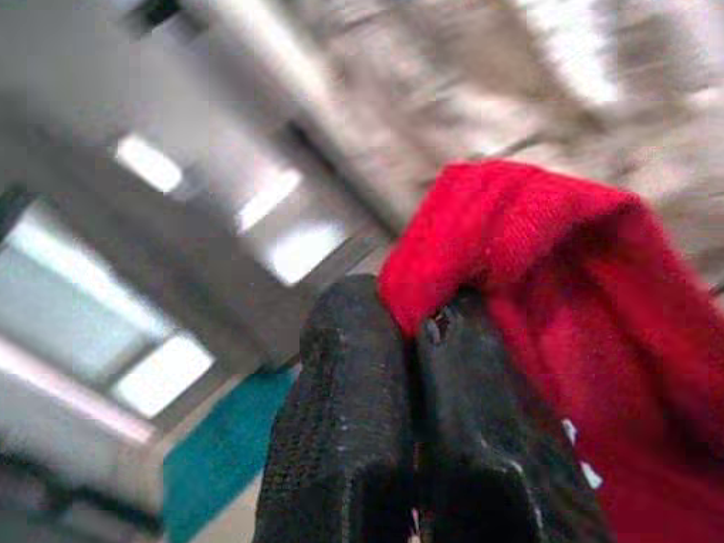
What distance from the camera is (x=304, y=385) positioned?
0.067 m

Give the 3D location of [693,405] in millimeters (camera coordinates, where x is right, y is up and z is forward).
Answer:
(50, -20, 88)

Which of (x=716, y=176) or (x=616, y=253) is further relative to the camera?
(x=716, y=176)

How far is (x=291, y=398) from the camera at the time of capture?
0.067 m

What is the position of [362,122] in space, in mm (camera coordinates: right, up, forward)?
(0, 185, 715)

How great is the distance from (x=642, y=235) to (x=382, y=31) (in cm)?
53.6

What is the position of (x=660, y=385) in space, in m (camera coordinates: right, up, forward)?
(0.046, -0.018, 0.089)

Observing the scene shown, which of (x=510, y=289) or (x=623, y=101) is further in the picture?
(x=623, y=101)

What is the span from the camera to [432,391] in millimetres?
66

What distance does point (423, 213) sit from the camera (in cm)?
8.6

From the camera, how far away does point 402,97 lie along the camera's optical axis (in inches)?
24.26

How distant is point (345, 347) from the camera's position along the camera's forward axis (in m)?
0.068

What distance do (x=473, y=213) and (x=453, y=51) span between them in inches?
20.52

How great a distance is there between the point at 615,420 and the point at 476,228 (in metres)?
0.042

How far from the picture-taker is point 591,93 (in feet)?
1.574

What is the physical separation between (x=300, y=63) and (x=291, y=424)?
93.7 centimetres

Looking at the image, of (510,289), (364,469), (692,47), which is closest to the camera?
(364,469)

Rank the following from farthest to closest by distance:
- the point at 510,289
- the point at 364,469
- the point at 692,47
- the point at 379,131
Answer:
the point at 379,131
the point at 692,47
the point at 510,289
the point at 364,469

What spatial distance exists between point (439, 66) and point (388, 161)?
0.184 metres

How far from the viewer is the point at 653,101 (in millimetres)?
534

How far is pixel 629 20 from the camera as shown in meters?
0.468

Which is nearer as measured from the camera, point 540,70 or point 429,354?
point 429,354

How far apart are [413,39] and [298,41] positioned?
16.06 inches
